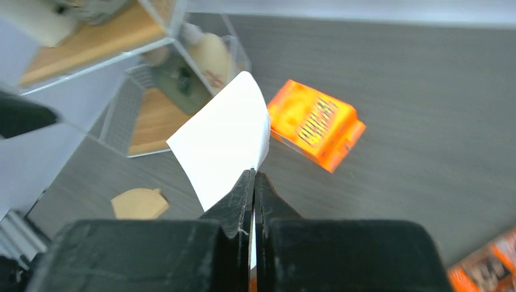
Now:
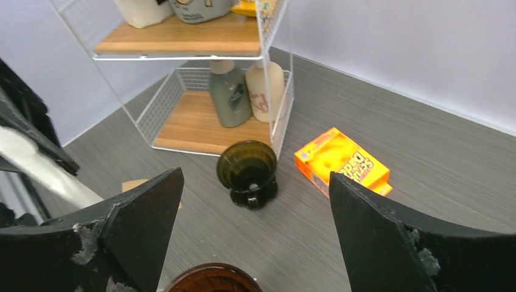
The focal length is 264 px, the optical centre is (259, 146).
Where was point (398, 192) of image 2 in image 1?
[373, 125]
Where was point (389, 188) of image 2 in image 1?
[360, 124]
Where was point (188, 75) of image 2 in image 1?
[139, 73]
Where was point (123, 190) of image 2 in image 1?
[113, 206]
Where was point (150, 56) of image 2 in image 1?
[70, 73]
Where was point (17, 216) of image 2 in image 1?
[30, 258]
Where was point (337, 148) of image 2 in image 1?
[298, 101]
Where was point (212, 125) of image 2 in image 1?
[177, 116]
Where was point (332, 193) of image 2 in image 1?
on the gripper
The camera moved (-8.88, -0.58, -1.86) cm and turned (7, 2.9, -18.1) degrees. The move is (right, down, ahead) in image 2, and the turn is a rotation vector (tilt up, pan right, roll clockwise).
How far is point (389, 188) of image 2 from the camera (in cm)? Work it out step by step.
Same point in image 1: (360, 124)
Lens distortion: small
With the camera's turn undone = (360, 124) rotated by (-7, -2.9, 18.1) degrees = (342, 186)
Parallax in x = 342 - 389 = -47 px
Pixels from centre = 342 - 259 = 83 px
Depth = (focal length · move right - pixels from centre · move ahead) / parallax = (264 · (-8.88) - 83 · (-1.86)) / (-47) = (-2344.32 - (-154.38)) / (-47) = -2189.94 / (-47) = 46.6 cm
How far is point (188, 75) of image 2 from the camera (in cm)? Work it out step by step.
Same point in image 1: (139, 73)
Lens distortion: small
With the camera's turn undone = (139, 73) rotated by (-7, -2.9, 18.1) degrees = (151, 70)
Parallax in x = 151 - 188 = -37 px
Pixels from centre = 151 - 259 = -108 px
Depth = (focal length · move right - pixels from centre · move ahead) / parallax = (264 · (-8.88) - (-108) · (-1.86)) / (-37) = (-2344.32 - 200.88) / (-37) = -2545.2 / (-37) = 68.8 cm
